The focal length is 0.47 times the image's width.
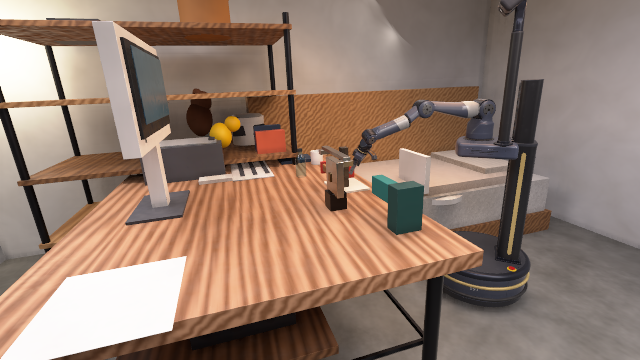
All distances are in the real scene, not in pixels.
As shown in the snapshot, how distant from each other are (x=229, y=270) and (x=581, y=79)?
3239mm

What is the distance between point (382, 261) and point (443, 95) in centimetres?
273.2

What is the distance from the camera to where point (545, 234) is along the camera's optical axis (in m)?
2.691

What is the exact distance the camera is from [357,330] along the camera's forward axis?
67.90 inches

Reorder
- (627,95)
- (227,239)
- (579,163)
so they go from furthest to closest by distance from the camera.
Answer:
1. (579,163)
2. (627,95)
3. (227,239)

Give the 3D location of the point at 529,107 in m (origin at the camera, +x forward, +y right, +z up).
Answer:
(1.613, 1.095, 0.379)

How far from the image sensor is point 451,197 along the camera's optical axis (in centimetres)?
235.4

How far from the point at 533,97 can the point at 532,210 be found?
150.3 cm

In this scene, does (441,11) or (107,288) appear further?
(441,11)

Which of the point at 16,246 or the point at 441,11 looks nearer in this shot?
the point at 16,246

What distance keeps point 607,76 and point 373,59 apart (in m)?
1.927

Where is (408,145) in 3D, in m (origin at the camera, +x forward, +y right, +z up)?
(3.248, 0.932, 0.363)

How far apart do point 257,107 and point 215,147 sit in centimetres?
84.0

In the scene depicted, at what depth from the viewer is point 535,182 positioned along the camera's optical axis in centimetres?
261.5

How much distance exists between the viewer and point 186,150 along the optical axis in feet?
6.318

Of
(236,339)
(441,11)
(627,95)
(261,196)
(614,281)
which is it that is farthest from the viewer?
(441,11)

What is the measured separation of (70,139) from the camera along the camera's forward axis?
95.53 inches

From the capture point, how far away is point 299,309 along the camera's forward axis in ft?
2.835

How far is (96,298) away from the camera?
0.860 m

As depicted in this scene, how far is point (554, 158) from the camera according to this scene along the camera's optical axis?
9.665 ft

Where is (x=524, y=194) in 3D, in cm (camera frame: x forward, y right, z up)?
(172.2, 114.1, -8.1)

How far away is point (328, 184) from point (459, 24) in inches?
116.49

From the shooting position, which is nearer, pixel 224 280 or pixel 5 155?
pixel 224 280
